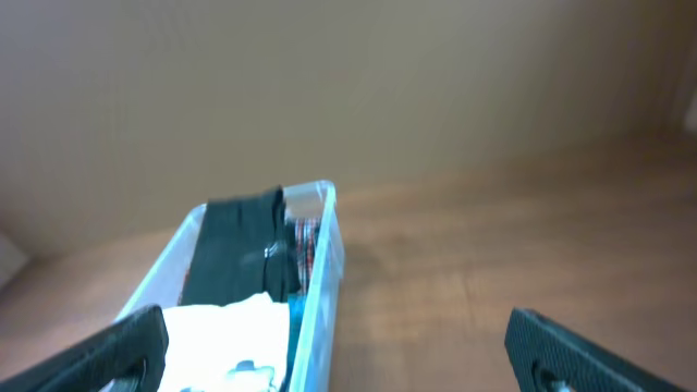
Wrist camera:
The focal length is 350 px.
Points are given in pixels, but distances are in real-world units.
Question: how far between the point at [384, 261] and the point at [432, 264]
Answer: 7.9 cm

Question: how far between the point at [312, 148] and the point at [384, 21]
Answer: 28.1 cm

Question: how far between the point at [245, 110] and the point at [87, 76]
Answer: 30.1 cm

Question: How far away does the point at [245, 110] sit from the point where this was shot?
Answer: 69.7 cm

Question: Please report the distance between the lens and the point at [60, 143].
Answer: 75.1 cm

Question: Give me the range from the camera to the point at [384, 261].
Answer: 58.8 cm

